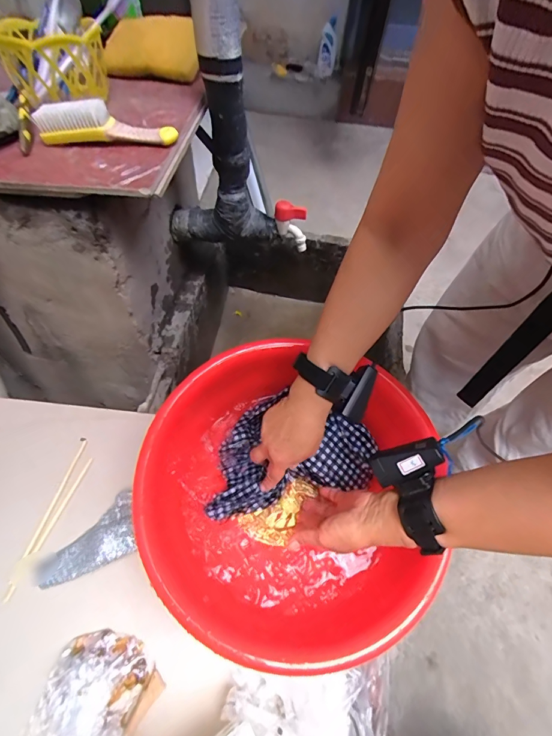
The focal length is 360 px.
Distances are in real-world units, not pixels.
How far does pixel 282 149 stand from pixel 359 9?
2.920 feet

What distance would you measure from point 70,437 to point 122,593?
246mm

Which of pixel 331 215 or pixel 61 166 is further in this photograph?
pixel 331 215

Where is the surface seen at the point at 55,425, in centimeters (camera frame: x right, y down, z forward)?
(-35.3, 9.2, 57.3)

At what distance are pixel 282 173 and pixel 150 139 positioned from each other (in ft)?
5.27

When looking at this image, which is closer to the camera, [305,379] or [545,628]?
[305,379]

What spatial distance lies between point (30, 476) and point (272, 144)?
1.94m

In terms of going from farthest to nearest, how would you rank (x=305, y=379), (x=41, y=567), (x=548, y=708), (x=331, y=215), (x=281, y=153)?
(x=281, y=153), (x=331, y=215), (x=548, y=708), (x=41, y=567), (x=305, y=379)

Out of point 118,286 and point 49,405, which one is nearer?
point 118,286

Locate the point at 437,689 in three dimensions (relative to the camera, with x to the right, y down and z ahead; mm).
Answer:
(343, 684, 762)

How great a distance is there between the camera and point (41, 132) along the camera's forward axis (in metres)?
0.42

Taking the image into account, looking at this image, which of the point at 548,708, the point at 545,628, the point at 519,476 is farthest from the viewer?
the point at 545,628

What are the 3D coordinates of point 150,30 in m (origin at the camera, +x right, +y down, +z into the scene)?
(-0.187, -0.502, 0.534)

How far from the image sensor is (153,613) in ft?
1.50

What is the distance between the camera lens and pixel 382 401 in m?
0.53

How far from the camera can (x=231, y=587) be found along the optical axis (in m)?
0.44

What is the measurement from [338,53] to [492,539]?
8.531 feet

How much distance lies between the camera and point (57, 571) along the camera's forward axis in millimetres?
461

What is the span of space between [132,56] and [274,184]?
1.39 m

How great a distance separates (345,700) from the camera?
1.337ft

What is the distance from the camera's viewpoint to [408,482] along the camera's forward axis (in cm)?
36.2

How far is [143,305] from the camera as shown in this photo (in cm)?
58.9

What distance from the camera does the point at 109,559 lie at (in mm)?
473
